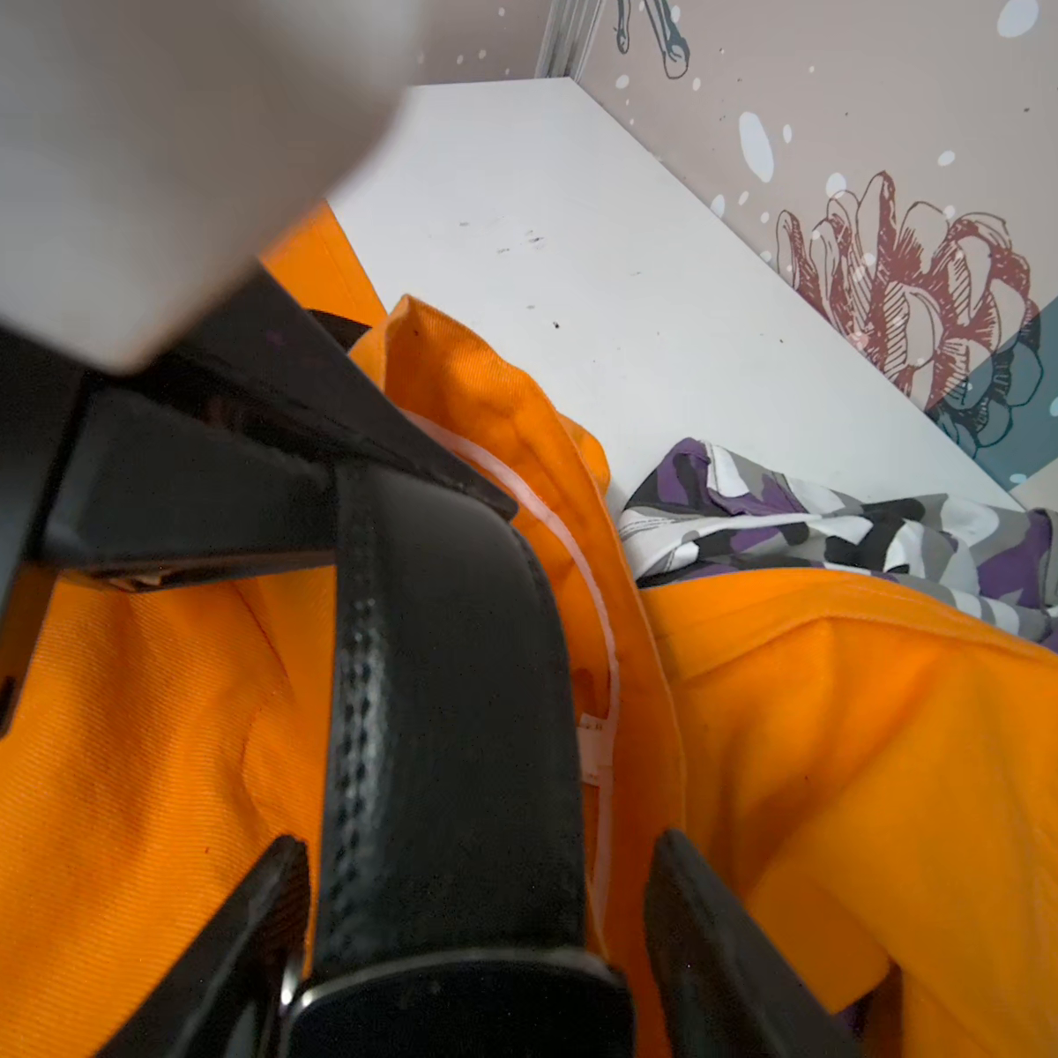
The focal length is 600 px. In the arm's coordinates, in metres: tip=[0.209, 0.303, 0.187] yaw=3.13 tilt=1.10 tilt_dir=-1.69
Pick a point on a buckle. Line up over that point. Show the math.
Buckle: at (454, 1008)
Where the gripper would land: (484, 861)
Error right in the picture: about -0.008 m
Error up in the picture: about -0.017 m
Picture right, in the arm's axes = (cos(yaw), sin(yaw)) = (cos(3.13), sin(3.13)) = (-1.000, 0.012)
Picture up, in the arm's axes = (-sin(yaw), cos(yaw)) = (-0.012, -1.000)
Move = error right * picture right + error up * picture up = -0.008 * (-1.000, 0.012) + (-0.017) * (-0.012, -1.000) = (0.008, 0.017) m
Goal = tip + move = (0.209, 0.303) + (0.008, 0.017) = (0.217, 0.320) m
Length of the move = sqrt(0.008^2 + 0.017^2) = 0.019 m
Already lined up (within 0.02 m)? 0.019 < 0.02, so yes
